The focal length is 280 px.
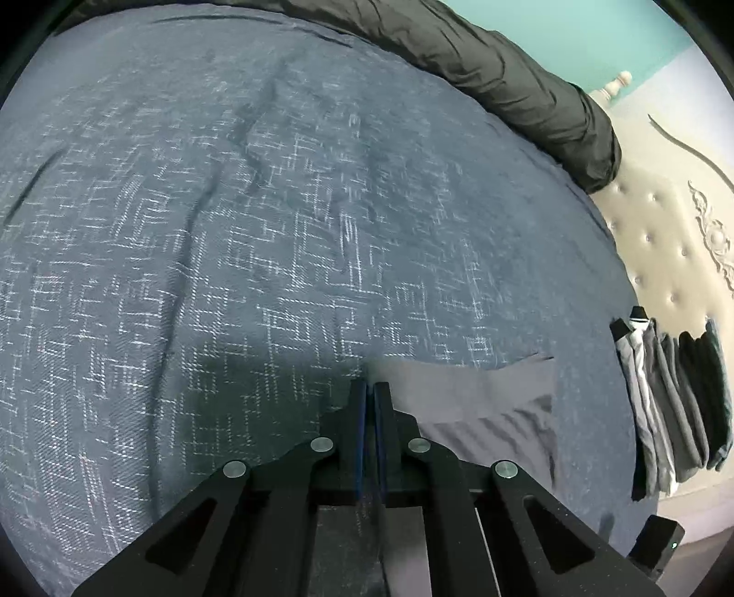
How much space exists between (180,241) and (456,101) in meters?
0.578

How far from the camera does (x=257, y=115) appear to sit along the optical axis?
0.567 ft

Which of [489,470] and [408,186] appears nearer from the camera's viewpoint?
[489,470]

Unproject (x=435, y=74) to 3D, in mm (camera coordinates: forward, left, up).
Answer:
(457, -154, 541)

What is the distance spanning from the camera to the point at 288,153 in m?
0.172

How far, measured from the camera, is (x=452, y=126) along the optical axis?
35.3 centimetres

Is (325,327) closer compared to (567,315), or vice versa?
(325,327)

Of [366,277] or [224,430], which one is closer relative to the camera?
[224,430]

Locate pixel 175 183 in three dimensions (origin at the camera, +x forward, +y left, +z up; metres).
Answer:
(0.121, 0.110, 0.074)

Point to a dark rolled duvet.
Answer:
(504, 77)

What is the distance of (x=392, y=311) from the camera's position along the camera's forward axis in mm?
163

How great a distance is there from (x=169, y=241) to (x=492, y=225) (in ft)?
0.950

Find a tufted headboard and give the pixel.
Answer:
[664,239]

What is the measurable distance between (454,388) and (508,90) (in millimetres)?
733

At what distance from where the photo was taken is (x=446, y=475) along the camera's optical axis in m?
0.060

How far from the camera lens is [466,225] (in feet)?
0.798

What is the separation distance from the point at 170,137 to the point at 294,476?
0.679 feet

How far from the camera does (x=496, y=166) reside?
1.210ft

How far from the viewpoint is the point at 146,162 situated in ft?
0.375

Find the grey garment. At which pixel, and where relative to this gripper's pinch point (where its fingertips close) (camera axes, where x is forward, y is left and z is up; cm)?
[482,399], offset (2.8, -7.1, -1.9)
